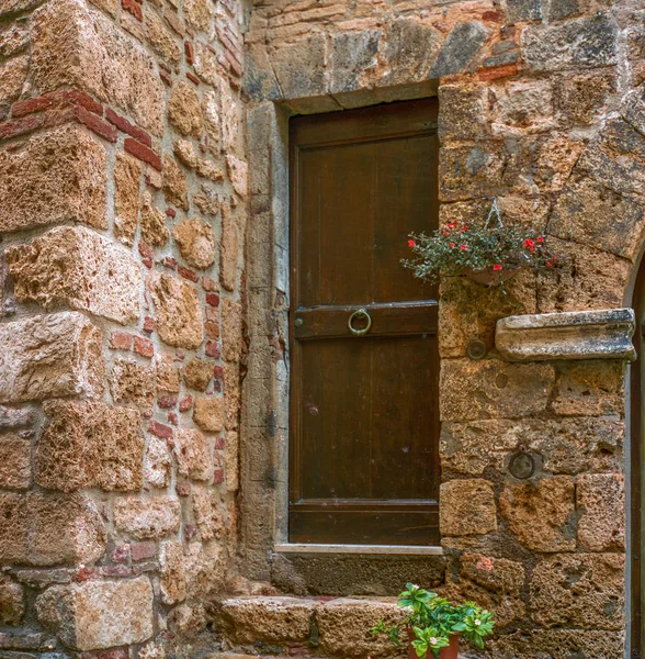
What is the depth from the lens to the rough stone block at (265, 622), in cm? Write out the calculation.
Edge pixels: (214, 619), (311, 619)
True span parallel to the image plane ≈ 39.2 cm
Span in the image = 311 - 214 = 97 px
Focal length ≈ 910 px
Depth = focal length · true span / span in the image = 910 · 39.2 / 97 = 367.8 cm
